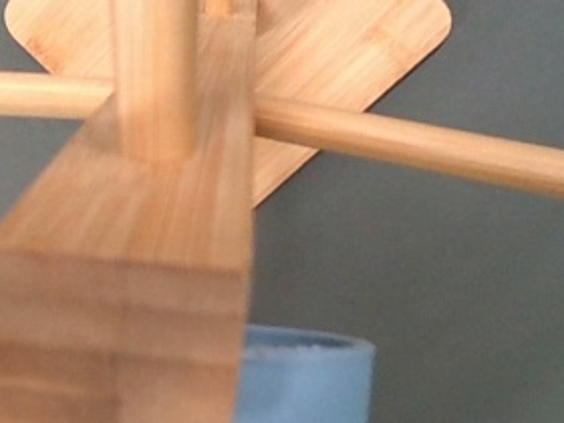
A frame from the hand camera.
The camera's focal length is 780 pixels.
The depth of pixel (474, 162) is 7 inches.
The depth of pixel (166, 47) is 3 inches.
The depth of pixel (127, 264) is 3 inches.
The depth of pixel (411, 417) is 19 inches.
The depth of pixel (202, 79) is 5 inches.
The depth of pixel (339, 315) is 18 inches.
